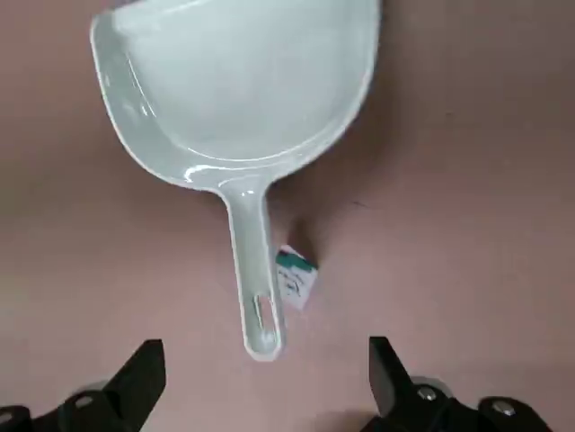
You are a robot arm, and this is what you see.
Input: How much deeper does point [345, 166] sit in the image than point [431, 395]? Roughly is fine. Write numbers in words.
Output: twenty-one centimetres
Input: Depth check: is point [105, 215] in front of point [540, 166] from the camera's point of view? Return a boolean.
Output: false
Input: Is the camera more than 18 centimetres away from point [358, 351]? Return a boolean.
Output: true
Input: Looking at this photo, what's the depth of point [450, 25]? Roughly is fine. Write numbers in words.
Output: twenty-six centimetres
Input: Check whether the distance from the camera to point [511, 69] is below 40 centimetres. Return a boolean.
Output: true
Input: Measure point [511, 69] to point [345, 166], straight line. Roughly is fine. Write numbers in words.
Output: fourteen centimetres
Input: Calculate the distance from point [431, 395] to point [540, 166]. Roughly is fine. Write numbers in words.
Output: twenty-five centimetres
